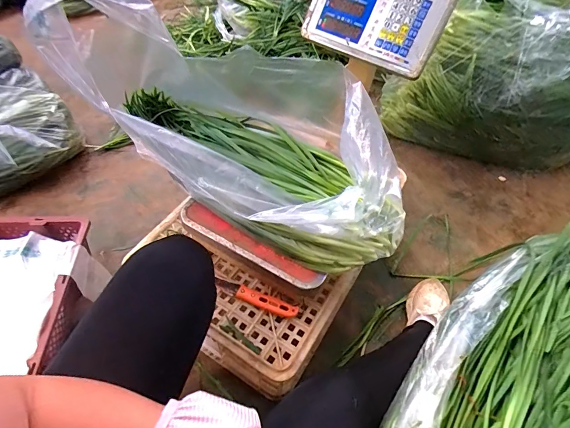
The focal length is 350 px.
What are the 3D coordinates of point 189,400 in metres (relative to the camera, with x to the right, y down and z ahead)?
(-0.083, 0.162, 0.307)

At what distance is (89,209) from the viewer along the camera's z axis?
0.901 m

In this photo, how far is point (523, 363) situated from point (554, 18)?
84.7 centimetres

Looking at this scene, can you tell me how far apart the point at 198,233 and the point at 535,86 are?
878 mm

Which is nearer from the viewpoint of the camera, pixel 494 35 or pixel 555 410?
pixel 555 410

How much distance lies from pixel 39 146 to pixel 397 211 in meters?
0.875

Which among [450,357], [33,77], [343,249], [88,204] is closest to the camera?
[450,357]

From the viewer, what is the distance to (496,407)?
458 millimetres

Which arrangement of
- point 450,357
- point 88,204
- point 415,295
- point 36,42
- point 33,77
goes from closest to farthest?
point 36,42 < point 450,357 < point 415,295 < point 88,204 < point 33,77

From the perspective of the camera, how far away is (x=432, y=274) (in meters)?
0.862

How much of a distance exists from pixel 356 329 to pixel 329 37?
1.997 feet

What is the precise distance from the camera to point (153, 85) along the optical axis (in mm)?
607

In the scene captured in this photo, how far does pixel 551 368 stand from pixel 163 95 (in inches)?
28.28

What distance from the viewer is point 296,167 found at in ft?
1.876

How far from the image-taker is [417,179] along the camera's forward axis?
3.421 feet

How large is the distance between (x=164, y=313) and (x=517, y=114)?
98.4 cm

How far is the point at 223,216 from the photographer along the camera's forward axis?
613 mm

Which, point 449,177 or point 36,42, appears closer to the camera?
point 36,42

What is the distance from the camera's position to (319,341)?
76.3 cm

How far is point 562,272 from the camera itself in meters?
0.524

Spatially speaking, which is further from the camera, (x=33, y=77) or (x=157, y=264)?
(x=33, y=77)

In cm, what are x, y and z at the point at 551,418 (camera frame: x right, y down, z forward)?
(31.9, 24.5, 42.3)

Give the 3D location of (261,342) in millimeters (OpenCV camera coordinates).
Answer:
(-41, 220, 606)
